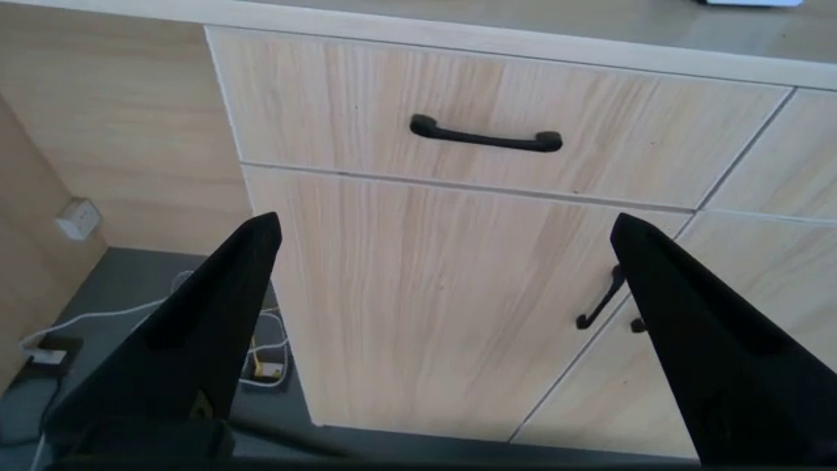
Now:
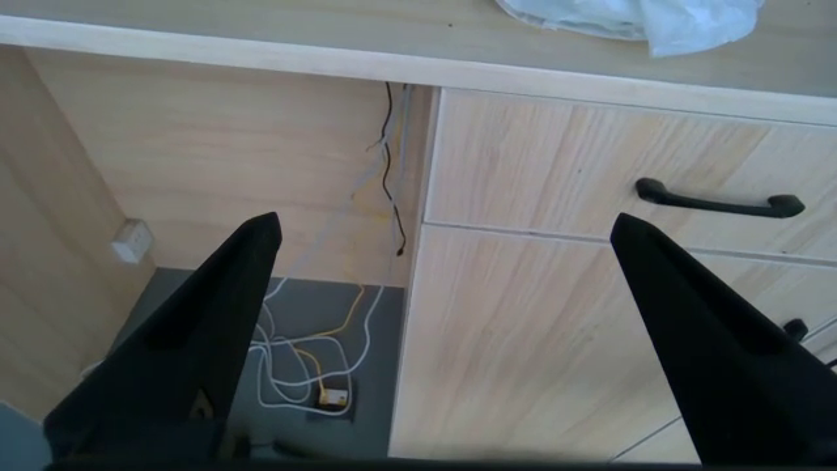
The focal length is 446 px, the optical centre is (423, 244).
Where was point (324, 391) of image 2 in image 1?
[260, 365]
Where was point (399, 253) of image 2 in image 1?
hidden
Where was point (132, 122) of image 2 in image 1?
[64, 99]
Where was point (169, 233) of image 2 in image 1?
[115, 211]
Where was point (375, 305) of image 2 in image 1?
hidden
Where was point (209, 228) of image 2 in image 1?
[153, 206]
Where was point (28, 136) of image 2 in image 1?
out of view
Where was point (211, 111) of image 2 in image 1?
[136, 89]
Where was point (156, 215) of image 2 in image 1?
[100, 192]
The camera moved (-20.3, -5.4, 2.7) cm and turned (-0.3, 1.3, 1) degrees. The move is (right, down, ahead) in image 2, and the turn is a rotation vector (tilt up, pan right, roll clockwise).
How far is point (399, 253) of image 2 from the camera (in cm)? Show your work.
Same point in image 1: hidden, so can't triangulate
Depth ≈ 119.0 cm
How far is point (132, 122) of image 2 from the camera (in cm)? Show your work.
Same point in image 1: (64, 99)
Lens distortion: small
With the camera's turn undone = (64, 99) rotated by (0.3, -1.3, -1) degrees = (44, 100)
Shift in x = 44 - 132 = -88 px
Pixels from centre = 44 - 423 = -379 px
Depth = (focal length · move right - pixels from centre · move ahead) / shift = (446 · (-20.3) - (-379) · 2.7) / (-88) = (-9053.8 - (-1023.3)) / (-88) = -8030.5 / (-88) = 91.3 cm
